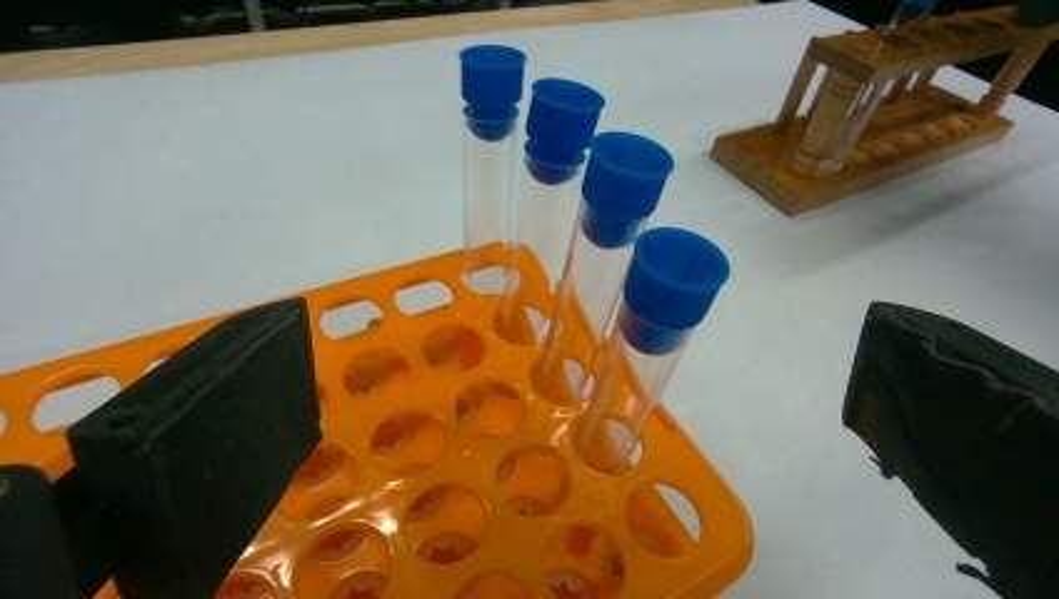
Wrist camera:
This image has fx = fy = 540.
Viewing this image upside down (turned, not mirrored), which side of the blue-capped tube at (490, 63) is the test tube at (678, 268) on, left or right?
left

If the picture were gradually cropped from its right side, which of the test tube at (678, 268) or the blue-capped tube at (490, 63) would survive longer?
the blue-capped tube

